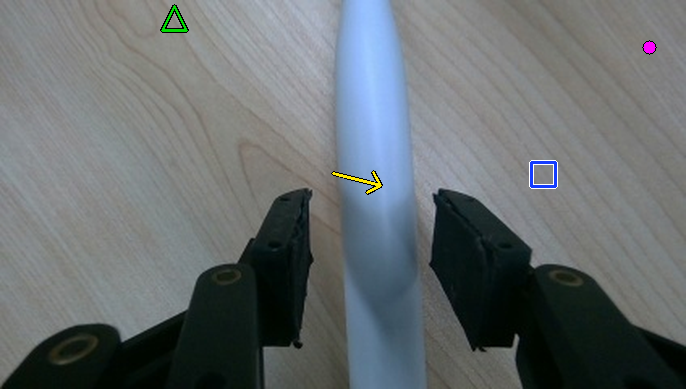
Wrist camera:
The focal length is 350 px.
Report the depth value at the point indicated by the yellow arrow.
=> The point indicated by the yellow arrow sits about 92 mm away.
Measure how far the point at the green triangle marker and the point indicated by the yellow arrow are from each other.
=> Somewhere around 105 mm.
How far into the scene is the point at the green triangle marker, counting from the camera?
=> The depth is 132 mm.
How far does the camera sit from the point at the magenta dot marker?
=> Estimated at 127 mm.
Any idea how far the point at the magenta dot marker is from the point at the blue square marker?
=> Best guess: 59 mm.
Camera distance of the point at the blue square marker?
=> 128 mm or so.
